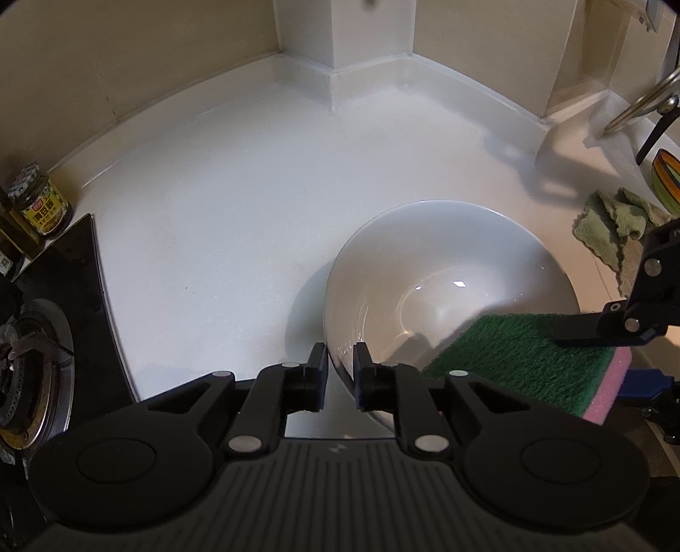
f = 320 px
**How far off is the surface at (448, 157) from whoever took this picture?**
13.0 in

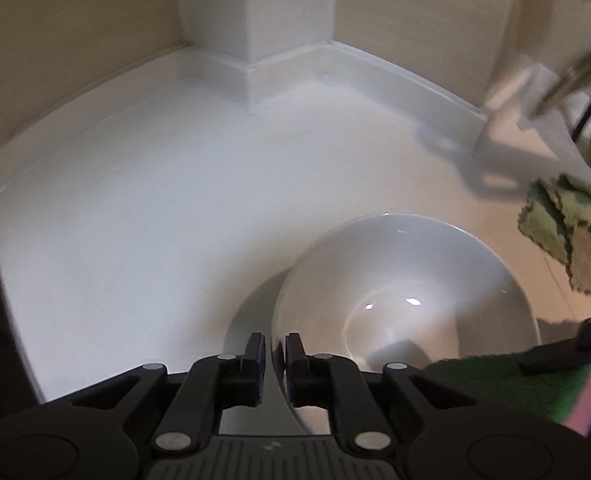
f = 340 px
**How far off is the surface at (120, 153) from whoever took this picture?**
13.5 in

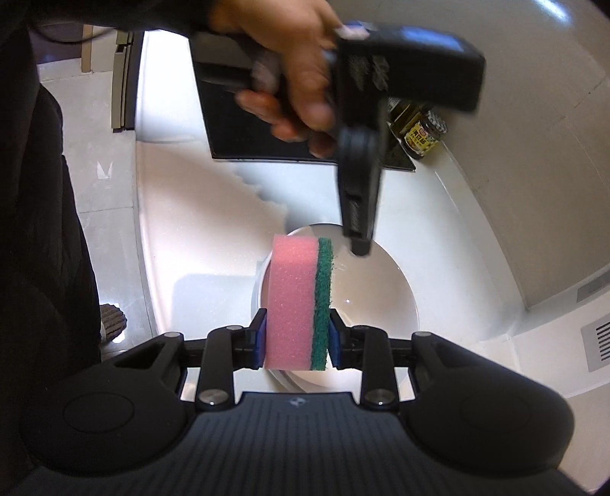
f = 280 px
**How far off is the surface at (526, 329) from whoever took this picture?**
12.8 in

